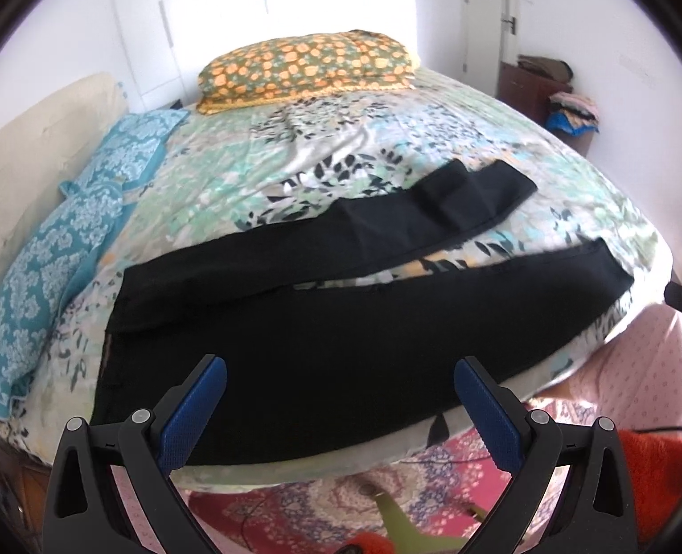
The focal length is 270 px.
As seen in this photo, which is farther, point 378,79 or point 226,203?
point 378,79

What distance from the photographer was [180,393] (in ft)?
0.244

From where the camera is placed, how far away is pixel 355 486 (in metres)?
0.531

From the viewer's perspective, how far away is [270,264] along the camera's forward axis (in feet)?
1.247

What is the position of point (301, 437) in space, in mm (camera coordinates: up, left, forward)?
(-166, 41, 248)

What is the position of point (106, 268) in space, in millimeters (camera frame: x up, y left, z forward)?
(20, 543, 465)

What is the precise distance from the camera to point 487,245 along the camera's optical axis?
1.298 ft

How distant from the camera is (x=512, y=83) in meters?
1.380

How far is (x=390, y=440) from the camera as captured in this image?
0.810 ft

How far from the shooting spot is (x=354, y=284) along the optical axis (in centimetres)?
37.8

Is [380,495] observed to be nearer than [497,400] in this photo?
No

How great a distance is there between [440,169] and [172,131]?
3.875 feet

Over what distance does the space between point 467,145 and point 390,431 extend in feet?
2.240

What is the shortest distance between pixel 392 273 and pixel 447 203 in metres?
0.176

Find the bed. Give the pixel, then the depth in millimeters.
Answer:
[387,140], 642 millimeters

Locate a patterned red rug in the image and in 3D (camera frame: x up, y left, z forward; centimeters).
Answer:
(324,510), at (-57.3, 3.8, 49.6)

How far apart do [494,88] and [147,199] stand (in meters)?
3.219

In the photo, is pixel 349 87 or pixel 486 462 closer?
pixel 486 462

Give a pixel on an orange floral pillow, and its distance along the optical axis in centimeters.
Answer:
(306,68), 84.7 centimeters

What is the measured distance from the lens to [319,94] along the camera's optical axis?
955mm
